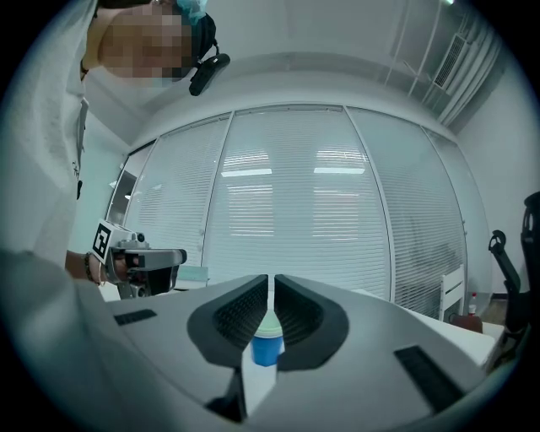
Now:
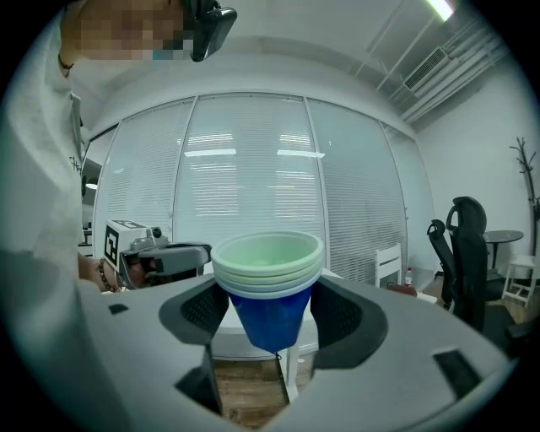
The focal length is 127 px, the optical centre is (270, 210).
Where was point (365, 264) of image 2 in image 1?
[426, 293]
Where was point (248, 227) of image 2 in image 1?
[293, 253]
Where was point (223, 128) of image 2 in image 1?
[261, 142]
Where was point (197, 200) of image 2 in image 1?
[232, 218]
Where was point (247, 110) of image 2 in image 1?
[285, 124]
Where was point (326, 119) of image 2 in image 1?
[367, 128]
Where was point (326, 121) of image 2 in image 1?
[368, 130]
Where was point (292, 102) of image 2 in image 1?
[332, 112]
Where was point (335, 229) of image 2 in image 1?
[396, 253]
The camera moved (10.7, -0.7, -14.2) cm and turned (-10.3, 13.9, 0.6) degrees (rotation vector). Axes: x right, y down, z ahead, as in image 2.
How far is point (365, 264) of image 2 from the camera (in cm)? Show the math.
In image 1: (426, 293)
Lens distortion: too large to triangulate
Estimated depth ≈ 88.6 cm
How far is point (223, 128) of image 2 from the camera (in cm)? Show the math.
In image 1: (261, 142)
Lens distortion: too large to triangulate
Estimated depth ≈ 90.2 cm
